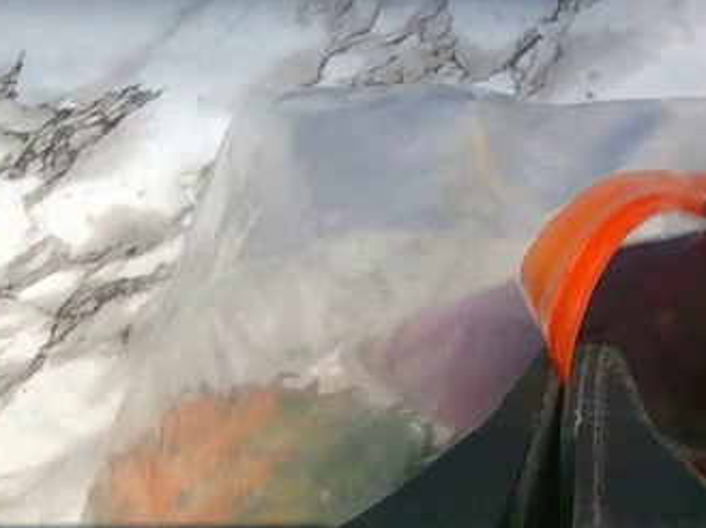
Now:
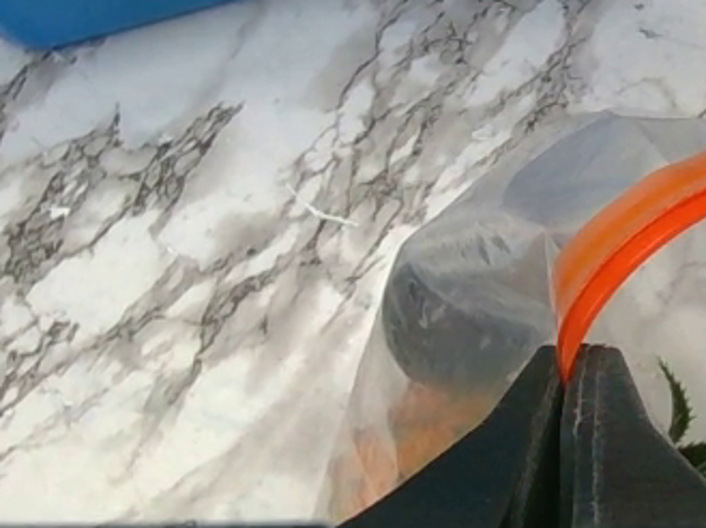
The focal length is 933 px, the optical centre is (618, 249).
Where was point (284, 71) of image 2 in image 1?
[216, 69]
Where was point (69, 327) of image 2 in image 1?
out of view
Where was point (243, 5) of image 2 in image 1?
out of view
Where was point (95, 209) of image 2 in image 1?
out of view
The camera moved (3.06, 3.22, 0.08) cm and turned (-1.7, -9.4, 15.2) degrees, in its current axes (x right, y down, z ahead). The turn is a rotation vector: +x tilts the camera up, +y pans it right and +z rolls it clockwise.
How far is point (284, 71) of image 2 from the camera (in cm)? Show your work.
In image 1: (216, 69)
Lens distortion: small
With the camera's turn undone = (216, 69) rotated by (1.7, 9.4, -15.2) degrees = (350, 138)
Parallax in y = 138 - 71 = 67 px
Pixels from centre = 138 - 249 = -111 px
Depth = (focal length * move down - pixels from centre * move ahead) / parallax = (933 * 3.22 - (-111) * 0.08) / 67 = (3004.26 - (-8.88)) / 67 = 3013.14 / 67 = 45.0 cm
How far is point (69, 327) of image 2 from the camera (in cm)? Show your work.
In image 1: out of view, so can't triangulate
Depth by eye ≈ 39.2 cm
